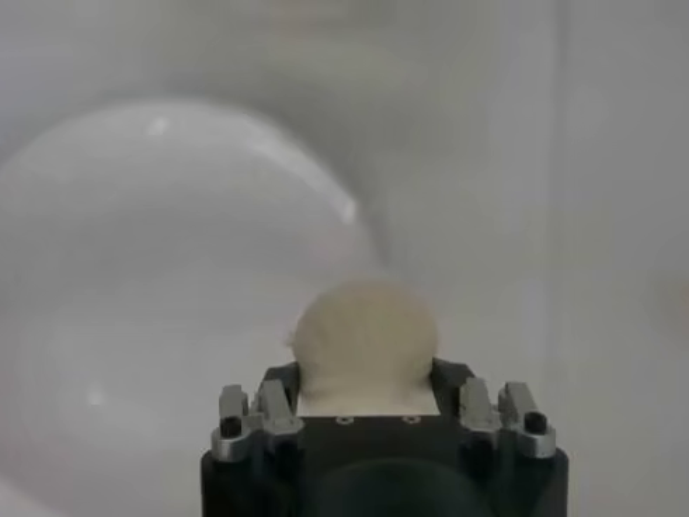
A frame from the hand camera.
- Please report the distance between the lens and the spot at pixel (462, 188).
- 0.449 metres
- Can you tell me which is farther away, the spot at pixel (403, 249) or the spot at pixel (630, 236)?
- the spot at pixel (630, 236)
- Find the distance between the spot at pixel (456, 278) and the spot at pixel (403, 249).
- 0.064 metres
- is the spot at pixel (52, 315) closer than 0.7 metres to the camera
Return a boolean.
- true
